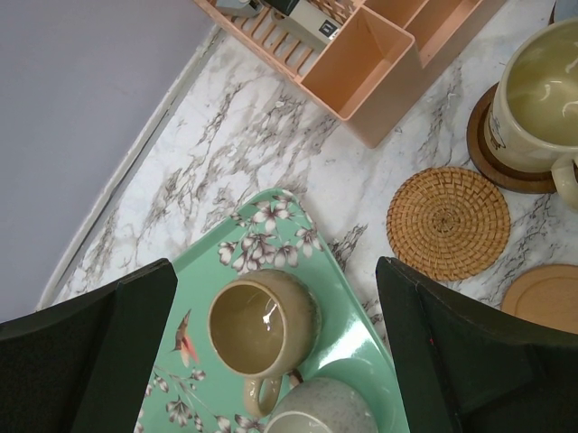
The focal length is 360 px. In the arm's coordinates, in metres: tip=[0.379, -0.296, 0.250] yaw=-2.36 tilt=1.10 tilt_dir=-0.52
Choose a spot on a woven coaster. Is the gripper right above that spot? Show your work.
Woven coaster: pixel (448, 216)
Going straight down, the gripper lands at: (390, 272)
Gap right in the image: about 0.056 m
Gap up in the image: about 0.051 m
Image right, in the arm's axes = (cos(yaw), sin(yaw)) = (cos(-2.36), sin(-2.36)) = (-0.710, -0.704)
Image up, in the arm's axes = (-sin(yaw), cos(yaw)) = (0.704, -0.710)
Move = gap right * image right + gap up * image up = 0.056 * (-0.710, -0.704) + 0.051 * (0.704, -0.710) = (-0.004, -0.076) m
New position = tip + move = (0.379, -0.296) + (-0.004, -0.076) = (0.375, -0.372) m
Distance to move = sqrt((-0.004)^2 + (-0.076)^2) = 0.076 m
Lined up (within 0.02 m)? 0.076 >= 0.02, so no
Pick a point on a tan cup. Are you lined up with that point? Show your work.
Tan cup: pixel (264, 322)
Going straight down, the gripper lands at: (390, 272)
Gap right in the image: about -0.136 m
Gap up in the image: about -0.052 m
Image right, in the arm's axes = (cos(yaw), sin(yaw)) = (cos(-2.36), sin(-2.36)) = (-0.710, -0.704)
Image up, in the arm's axes = (-sin(yaw), cos(yaw)) = (0.704, -0.710)
Move = gap right * image right + gap up * image up = -0.136 * (-0.710, -0.704) + (-0.052) * (0.704, -0.710) = (0.060, 0.133) m
New position = tip + move = (0.379, -0.296) + (0.060, 0.133) = (0.439, -0.163) m
Distance to move = sqrt(0.060^2 + 0.133^2) = 0.146 m
Lined up (within 0.02 m)? 0.146 >= 0.02, so no
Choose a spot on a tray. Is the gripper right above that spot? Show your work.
Tray: pixel (197, 396)
Going straight down, the gripper lands at: (390, 272)
Gap right in the image: about -0.246 m
Gap up in the image: about -0.149 m
Image right, in the arm's axes = (cos(yaw), sin(yaw)) = (cos(-2.36), sin(-2.36)) = (-0.710, -0.704)
Image up, in the arm's axes = (-sin(yaw), cos(yaw)) = (0.704, -0.710)
Move = gap right * image right + gap up * image up = -0.246 * (-0.710, -0.704) + (-0.149) * (0.704, -0.710) = (0.070, 0.279) m
New position = tip + move = (0.379, -0.296) + (0.070, 0.279) = (0.449, -0.017) m
Distance to move = sqrt(0.070^2 + 0.279^2) = 0.288 m
Lined up (within 0.02 m)? 0.288 >= 0.02, so no
